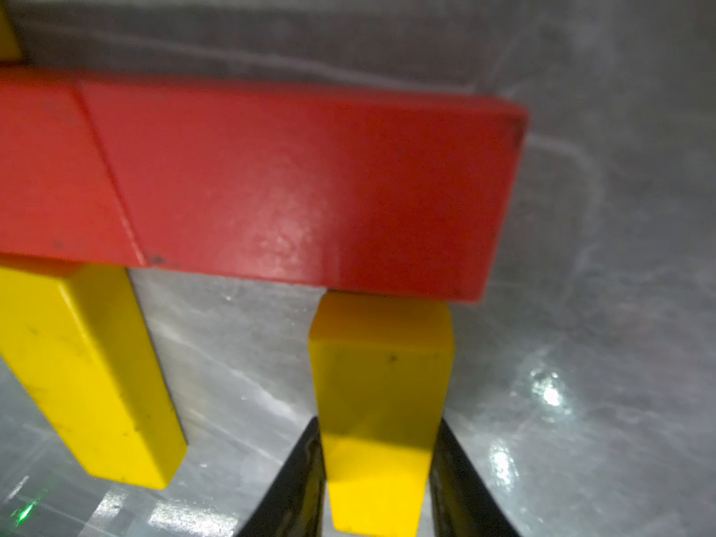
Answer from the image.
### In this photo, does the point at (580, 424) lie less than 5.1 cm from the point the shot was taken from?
no

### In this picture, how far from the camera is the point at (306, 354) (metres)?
0.087 m

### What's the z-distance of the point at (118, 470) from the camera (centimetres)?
10.9 cm

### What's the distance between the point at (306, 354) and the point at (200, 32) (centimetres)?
7.1 cm

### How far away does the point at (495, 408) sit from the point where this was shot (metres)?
0.088 m

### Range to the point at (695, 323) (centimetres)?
6.5 cm

